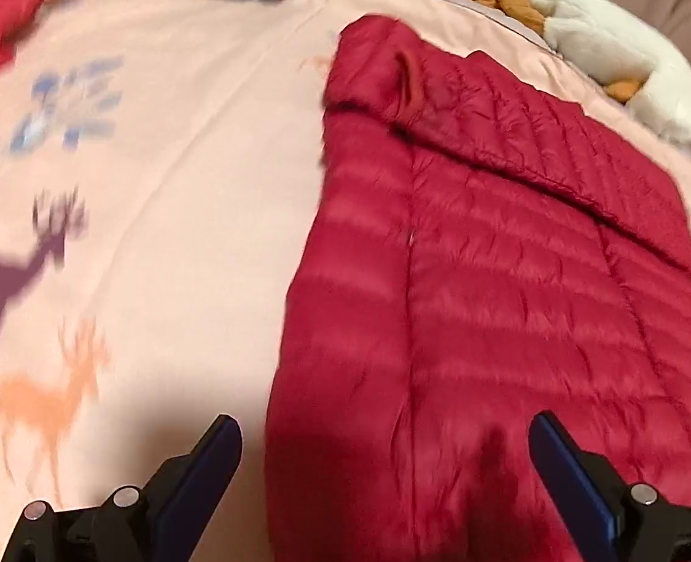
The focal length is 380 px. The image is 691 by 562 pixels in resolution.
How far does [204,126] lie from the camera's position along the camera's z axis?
0.782 feet

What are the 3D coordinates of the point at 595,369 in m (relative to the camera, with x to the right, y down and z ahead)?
(0.125, 0.043, 0.157)

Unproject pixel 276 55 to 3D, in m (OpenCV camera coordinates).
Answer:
(-0.076, -0.229, 0.334)

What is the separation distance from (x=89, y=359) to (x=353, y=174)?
163mm

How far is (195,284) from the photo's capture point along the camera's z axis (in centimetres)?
16.5

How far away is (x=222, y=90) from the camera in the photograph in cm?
27.2

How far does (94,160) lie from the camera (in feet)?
0.643

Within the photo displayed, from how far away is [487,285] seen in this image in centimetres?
18.2

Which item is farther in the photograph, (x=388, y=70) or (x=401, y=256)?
(x=388, y=70)

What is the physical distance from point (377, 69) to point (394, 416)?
266mm

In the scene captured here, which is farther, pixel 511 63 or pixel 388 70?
pixel 511 63

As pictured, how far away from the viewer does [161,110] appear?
24.0 centimetres

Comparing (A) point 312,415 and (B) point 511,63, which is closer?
(A) point 312,415

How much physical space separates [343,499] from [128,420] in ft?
0.282

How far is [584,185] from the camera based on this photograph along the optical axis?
0.862ft

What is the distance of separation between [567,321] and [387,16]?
0.339 metres

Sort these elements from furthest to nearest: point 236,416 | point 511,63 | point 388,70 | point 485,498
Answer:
point 511,63 → point 388,70 → point 236,416 → point 485,498

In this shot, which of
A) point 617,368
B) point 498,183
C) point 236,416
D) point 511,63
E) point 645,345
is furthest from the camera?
point 511,63

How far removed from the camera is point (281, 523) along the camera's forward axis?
0.342 feet

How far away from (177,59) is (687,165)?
37.68 inches

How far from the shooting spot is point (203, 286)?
0.166m

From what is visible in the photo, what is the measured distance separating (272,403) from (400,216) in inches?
4.74

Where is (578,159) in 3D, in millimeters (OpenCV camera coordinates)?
(199, -111, 274)
